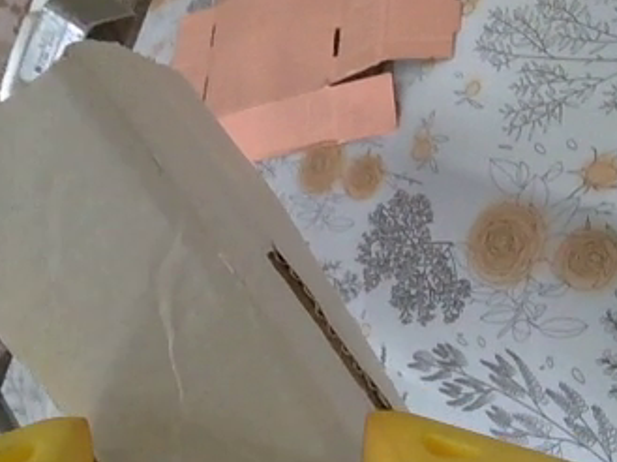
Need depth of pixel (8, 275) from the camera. I'd say 3.8 inches.
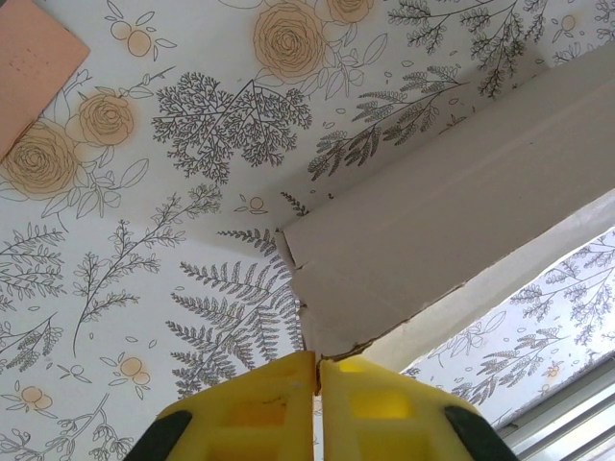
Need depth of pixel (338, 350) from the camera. I'd say 3.7 inches.
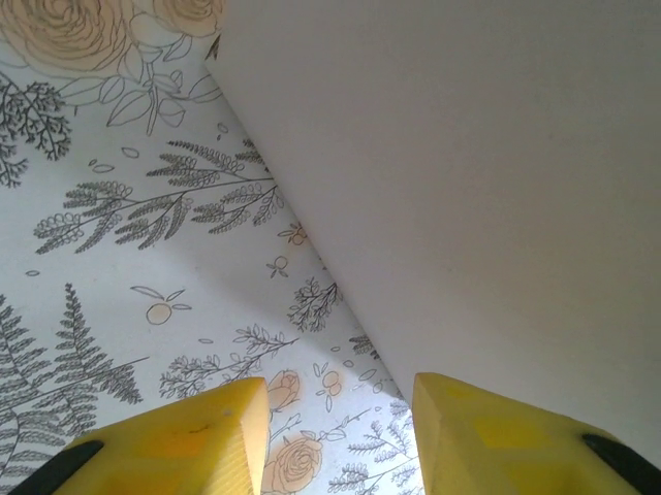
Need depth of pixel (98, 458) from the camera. I'd say 2.4 inches.
